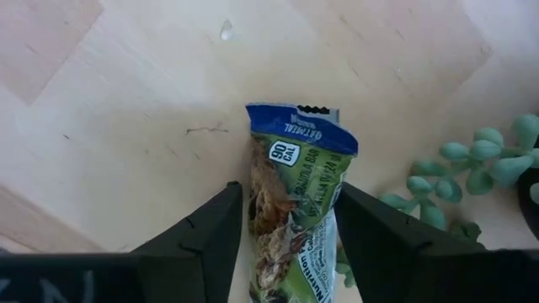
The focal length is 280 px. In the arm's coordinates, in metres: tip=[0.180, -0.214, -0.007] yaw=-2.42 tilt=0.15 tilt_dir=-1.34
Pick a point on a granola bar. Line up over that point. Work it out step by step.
Granola bar: at (294, 194)
Going straight down, the gripper lands at: (294, 197)
Error right in the picture ≈ -0.004 m
Error up in the picture ≈ 0.009 m
Picture right, in the arm's axes = (cos(yaw), sin(yaw)) = (cos(-2.42), sin(-2.42)) = (-0.751, -0.661)
Picture up, in the arm's axes = (-sin(yaw), cos(yaw)) = (0.661, -0.751)
Move = error right · picture right + error up · picture up = -0.004 · (-0.751, -0.661) + 0.009 · (0.661, -0.751) = (0.009, -0.004) m
Target = tip + move = (0.180, -0.214) + (0.009, -0.004) = (0.189, -0.218) m
Length of the move = √(0.009² + (-0.004)²) = 0.010 m
Lined up to begin with (within 0.02 m)? 0.010 < 0.02, so yes
